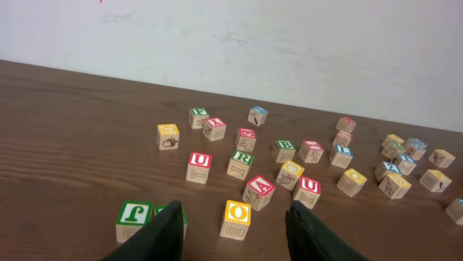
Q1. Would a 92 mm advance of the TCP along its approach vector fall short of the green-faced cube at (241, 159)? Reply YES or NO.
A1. YES

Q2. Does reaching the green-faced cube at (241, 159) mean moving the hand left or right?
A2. Right

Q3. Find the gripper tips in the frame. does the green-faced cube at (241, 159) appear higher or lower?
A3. Higher

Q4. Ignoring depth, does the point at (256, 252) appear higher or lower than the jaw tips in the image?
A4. Lower

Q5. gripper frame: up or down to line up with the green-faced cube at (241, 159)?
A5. Down

